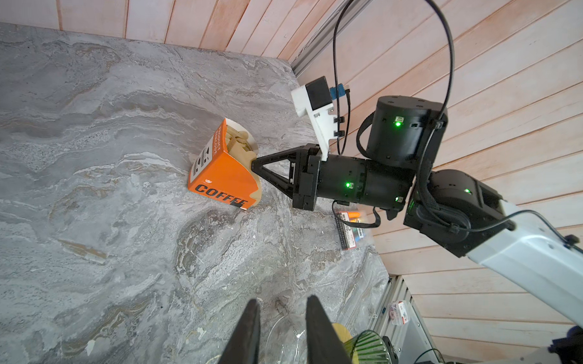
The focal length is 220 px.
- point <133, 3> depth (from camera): 31.6 centimeters
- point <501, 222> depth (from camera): 22.1 centimeters
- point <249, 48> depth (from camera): 54.2 centimeters
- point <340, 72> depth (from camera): 66.1 centimeters
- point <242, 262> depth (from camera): 36.6 centimeters
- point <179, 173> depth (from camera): 34.0 centimeters
